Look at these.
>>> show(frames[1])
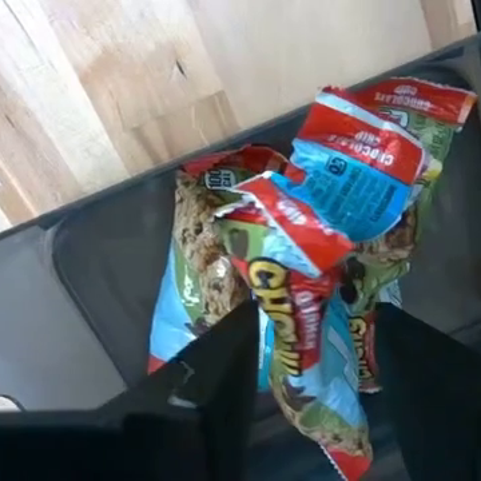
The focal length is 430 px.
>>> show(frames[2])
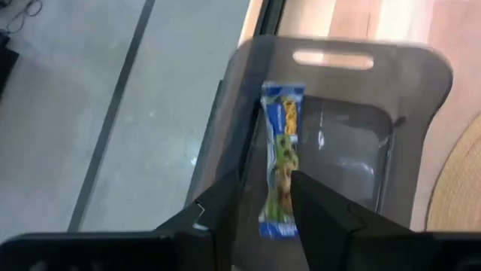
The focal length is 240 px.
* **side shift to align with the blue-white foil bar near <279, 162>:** 2 centimeters right
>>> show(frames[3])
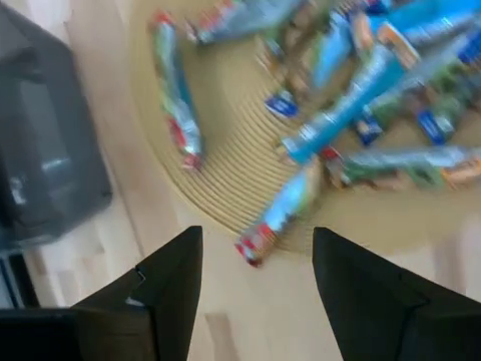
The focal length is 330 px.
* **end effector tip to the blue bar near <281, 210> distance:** 17 centimeters
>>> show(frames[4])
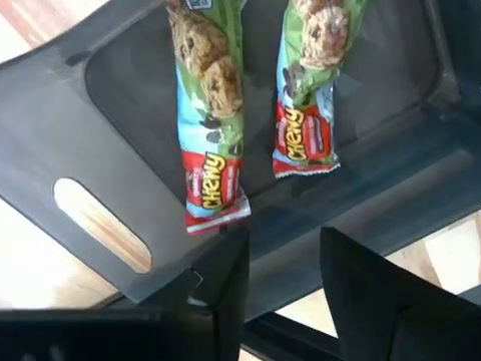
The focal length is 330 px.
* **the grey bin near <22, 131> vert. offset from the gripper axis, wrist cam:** 2 centimeters up
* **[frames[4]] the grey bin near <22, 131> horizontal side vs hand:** Left
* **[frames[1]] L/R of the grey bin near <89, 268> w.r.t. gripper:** Left
